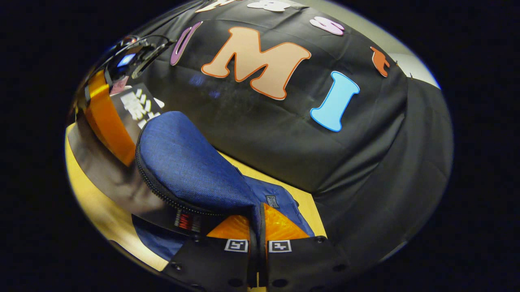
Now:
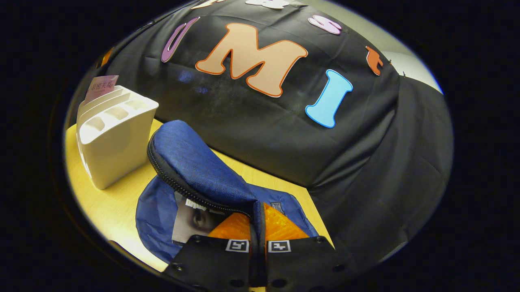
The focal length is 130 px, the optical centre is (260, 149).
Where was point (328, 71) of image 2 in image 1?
[333, 73]
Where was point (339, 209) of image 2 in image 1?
[344, 216]
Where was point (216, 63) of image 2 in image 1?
[220, 66]
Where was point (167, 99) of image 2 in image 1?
[176, 101]
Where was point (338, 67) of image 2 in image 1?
[343, 68]
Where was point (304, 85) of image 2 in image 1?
[308, 87]
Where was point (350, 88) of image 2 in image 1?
[357, 90]
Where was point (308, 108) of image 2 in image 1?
[313, 110]
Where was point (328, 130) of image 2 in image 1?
[334, 134]
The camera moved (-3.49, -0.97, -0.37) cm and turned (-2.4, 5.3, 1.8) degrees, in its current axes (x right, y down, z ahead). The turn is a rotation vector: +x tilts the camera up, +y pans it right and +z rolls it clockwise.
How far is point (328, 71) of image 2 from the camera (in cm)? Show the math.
Same point in image 1: (333, 73)
Lens distortion: too large to triangulate
Depth by eye ≈ 41.1 cm
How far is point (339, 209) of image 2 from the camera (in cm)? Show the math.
Same point in image 1: (344, 216)
Lens distortion: too large to triangulate
Depth by eye ≈ 66.3 cm
